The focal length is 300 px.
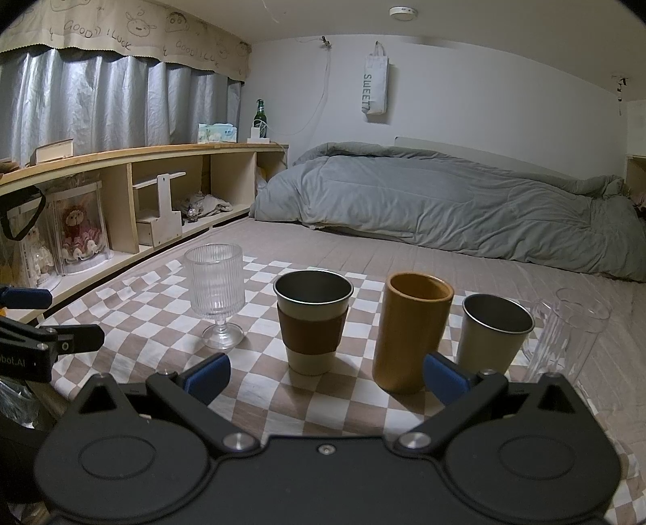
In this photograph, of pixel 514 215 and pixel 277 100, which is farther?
pixel 277 100

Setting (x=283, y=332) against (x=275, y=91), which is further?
(x=275, y=91)

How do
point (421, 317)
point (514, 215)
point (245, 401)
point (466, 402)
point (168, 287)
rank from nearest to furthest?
point (466, 402) < point (421, 317) < point (245, 401) < point (168, 287) < point (514, 215)

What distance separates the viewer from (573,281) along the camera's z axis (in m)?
0.843

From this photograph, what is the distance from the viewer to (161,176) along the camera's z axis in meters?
0.730

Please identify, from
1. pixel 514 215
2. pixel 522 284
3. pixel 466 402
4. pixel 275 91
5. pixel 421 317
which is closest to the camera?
pixel 466 402

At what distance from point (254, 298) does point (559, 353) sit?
45.5cm

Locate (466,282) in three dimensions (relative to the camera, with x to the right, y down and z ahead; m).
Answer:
(0.393, 0.006, 0.808)

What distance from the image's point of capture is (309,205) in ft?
3.815

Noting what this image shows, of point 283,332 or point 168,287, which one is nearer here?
point 283,332

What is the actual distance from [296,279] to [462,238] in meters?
0.906

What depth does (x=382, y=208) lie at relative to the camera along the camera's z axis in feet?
3.654

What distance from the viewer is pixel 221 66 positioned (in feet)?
3.880

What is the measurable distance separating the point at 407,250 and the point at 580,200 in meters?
1.006

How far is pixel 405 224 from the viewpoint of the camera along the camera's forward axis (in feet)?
3.614

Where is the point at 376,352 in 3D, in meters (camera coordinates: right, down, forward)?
(0.052, 0.080, 0.326)

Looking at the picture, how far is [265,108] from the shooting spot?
145.3 centimetres

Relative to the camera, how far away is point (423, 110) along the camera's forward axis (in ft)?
4.166

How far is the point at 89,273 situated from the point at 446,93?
161.4 cm

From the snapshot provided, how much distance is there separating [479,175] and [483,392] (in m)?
1.380

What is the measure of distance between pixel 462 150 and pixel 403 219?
586mm

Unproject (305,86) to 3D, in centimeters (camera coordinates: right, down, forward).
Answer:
(-13.0, -103.4, 136.0)

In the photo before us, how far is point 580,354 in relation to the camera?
238 mm
